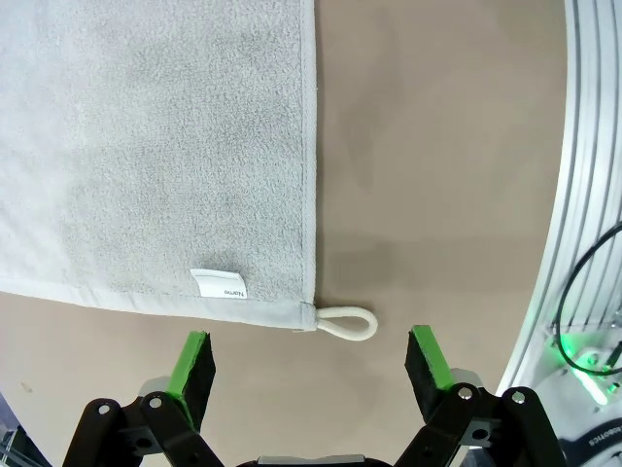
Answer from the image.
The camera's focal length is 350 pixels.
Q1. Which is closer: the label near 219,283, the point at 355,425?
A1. the label near 219,283

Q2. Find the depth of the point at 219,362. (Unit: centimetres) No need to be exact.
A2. 24 centimetres

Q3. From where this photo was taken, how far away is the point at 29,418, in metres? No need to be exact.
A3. 0.34 metres

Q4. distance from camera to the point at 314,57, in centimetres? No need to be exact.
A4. 16 centimetres

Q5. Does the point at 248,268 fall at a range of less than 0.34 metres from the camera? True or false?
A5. true

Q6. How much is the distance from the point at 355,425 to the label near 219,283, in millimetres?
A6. 154 millimetres

